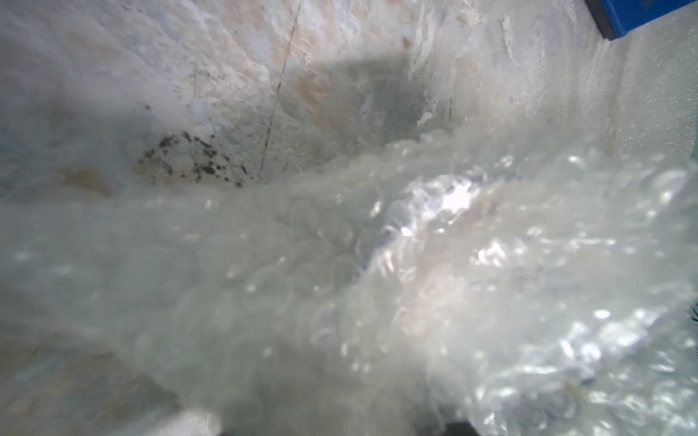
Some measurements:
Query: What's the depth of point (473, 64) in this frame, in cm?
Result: 13.8 cm
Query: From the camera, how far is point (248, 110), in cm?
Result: 9.0 cm
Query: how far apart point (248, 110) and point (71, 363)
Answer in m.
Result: 0.095 m
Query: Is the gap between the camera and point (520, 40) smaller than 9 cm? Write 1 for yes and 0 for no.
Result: 0
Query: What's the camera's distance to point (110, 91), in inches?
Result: 2.9 in
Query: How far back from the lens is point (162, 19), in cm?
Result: 7.6 cm
